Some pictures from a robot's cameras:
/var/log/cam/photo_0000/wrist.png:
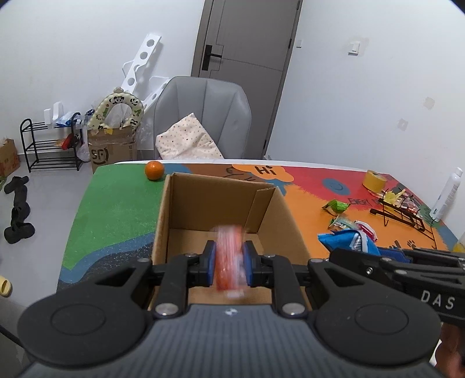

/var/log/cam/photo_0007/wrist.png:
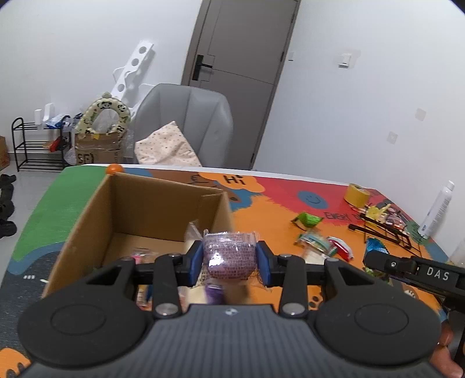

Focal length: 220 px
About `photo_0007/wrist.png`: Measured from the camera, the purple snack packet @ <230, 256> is 5.4 inches away.
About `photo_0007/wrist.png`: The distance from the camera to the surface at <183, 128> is 41.0 inches.
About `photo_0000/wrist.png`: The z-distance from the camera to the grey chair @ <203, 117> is 41.4 inches.
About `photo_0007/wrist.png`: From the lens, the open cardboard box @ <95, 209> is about 8.2 inches away.
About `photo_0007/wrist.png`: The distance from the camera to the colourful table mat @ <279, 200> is 20.4 inches.
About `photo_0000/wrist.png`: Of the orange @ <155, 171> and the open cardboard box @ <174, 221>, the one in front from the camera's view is the open cardboard box.
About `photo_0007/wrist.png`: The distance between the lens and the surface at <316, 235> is 15.4 inches.
